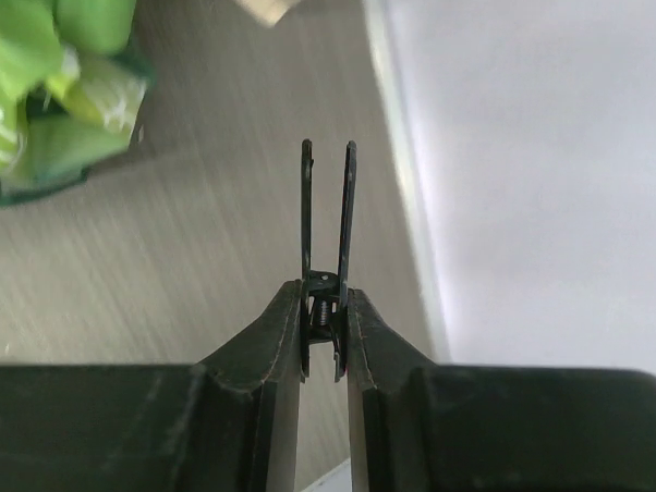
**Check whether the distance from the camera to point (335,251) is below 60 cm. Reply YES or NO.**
YES

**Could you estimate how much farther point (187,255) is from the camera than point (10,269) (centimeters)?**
6.2

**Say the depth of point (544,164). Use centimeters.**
36.1

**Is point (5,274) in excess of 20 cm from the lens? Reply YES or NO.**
YES

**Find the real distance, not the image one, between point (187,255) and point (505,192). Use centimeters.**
30.0

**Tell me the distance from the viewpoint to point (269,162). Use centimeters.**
39.5

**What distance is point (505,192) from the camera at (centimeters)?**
40.7

